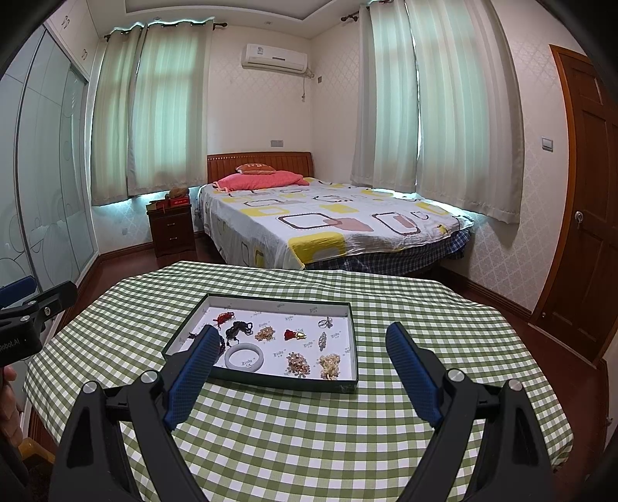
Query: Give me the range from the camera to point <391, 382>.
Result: 33.9 cm.
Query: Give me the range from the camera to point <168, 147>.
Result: 201.4 cm.
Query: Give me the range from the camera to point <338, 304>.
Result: 50.3 cm.
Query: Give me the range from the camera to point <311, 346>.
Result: 42.8 cm.
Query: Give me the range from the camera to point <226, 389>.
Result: 33.1 cm.
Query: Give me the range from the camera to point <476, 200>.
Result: 127.8 cm.
